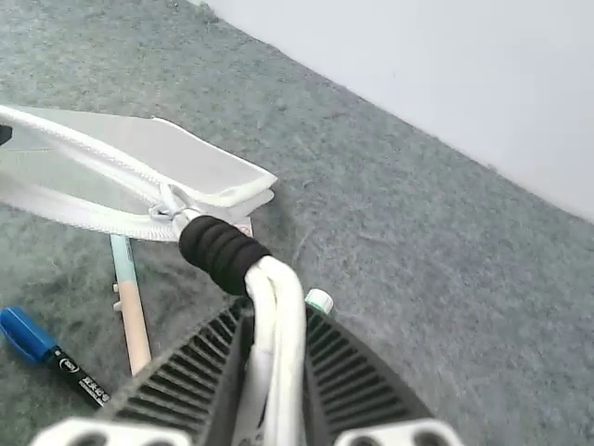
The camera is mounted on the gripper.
For this image, determine the depth of the spot at (569, 147). 405 millimetres
distance camera the spot at (22, 269) 282 millimetres
Is the spot at (542, 77) set back farther from the camera than the spot at (290, 285)? yes
Where along the depth axis is the spot at (281, 207), counting from the camera? 361 millimetres
How far away does the spot at (317, 216) sit from the point where this was shot? 363 millimetres
Q: distance between the spot at (22, 269) and the spot at (290, 285)? 249 millimetres
Can you tell if the spot at (498, 198) is more than 1000 millimetres away from the camera? no
